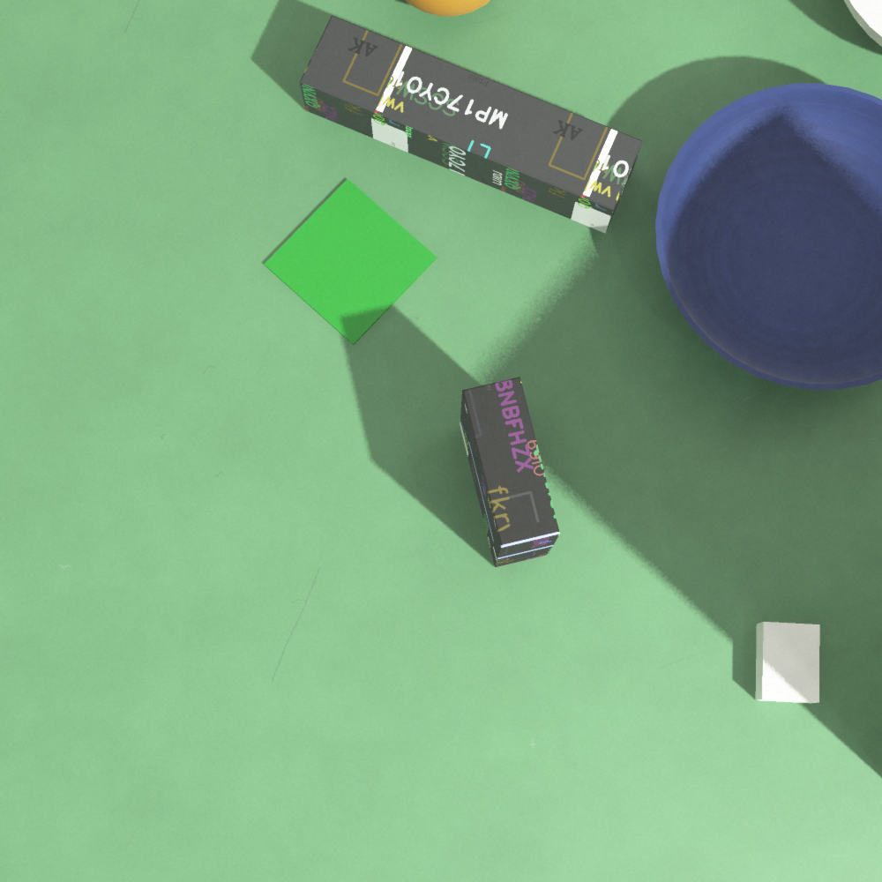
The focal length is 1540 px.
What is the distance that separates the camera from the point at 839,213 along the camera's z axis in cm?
83.8

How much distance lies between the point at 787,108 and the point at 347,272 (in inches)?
9.82

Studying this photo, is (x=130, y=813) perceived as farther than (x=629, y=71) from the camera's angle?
No

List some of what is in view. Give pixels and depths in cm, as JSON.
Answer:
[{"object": "bowl", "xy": [781, 235], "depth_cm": 83.6}]

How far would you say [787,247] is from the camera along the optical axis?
0.83 meters

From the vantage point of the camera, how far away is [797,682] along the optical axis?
2.550 feet

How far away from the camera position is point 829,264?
0.83 m

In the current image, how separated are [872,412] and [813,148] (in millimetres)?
146

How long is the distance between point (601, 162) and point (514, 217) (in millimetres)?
61

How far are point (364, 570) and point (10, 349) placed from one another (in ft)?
0.74

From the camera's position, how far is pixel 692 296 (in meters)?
0.81

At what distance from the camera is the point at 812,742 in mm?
788

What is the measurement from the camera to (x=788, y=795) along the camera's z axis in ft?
2.57

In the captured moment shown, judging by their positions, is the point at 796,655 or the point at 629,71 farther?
the point at 629,71

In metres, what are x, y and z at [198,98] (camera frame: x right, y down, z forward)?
(-0.134, -0.190, 0.855)

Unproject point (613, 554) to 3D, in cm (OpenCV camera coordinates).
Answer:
(9.0, 5.9, 80.7)

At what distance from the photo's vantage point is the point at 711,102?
33.66 inches
